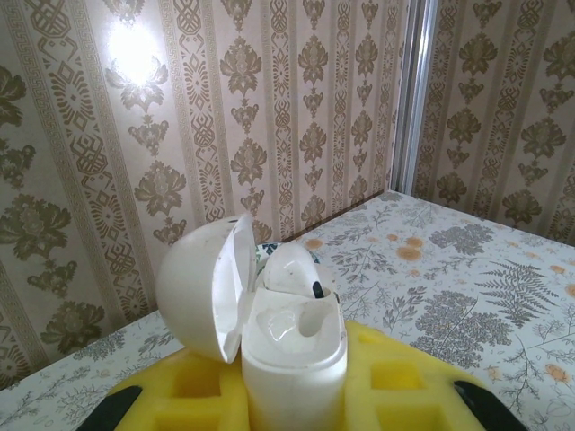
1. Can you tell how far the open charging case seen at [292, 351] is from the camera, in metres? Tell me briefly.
The depth of the open charging case seen at [292, 351] is 0.063 metres.
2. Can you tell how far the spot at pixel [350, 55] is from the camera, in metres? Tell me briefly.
The depth of the spot at pixel [350, 55] is 0.613 metres.
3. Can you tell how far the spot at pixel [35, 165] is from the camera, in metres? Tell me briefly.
The depth of the spot at pixel [35, 165] is 0.348 metres.
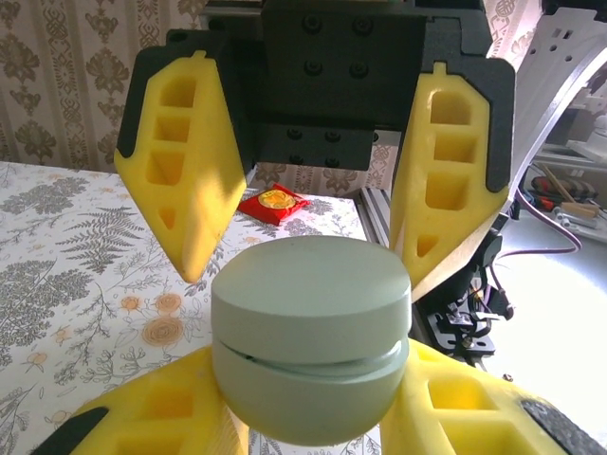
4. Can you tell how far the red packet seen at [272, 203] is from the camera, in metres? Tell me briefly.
The depth of the red packet seen at [272, 203] is 0.599 metres.
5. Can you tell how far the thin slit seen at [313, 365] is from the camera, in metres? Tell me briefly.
The depth of the thin slit seen at [313, 365] is 0.061 metres.
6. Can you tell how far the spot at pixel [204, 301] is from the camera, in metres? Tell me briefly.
The depth of the spot at pixel [204, 301] is 0.416 metres.
